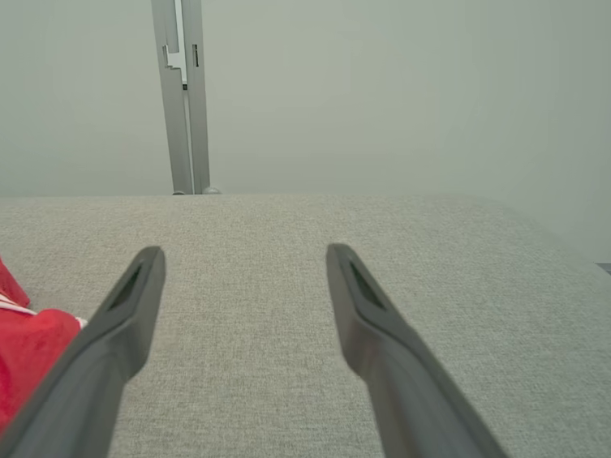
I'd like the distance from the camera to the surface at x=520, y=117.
0.781 m.
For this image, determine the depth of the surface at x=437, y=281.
0.351 m.
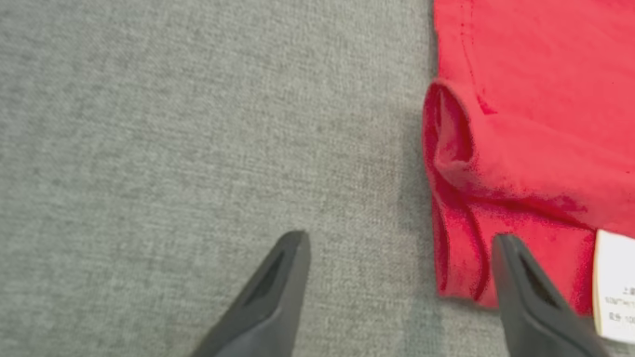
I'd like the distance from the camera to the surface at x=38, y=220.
0.108 m.
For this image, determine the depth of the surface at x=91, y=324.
0.100 m.
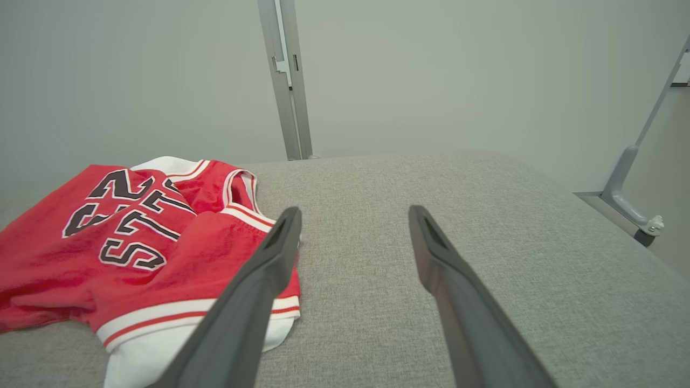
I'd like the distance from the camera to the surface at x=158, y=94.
0.666 m.
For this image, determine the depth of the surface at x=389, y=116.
0.718 m.
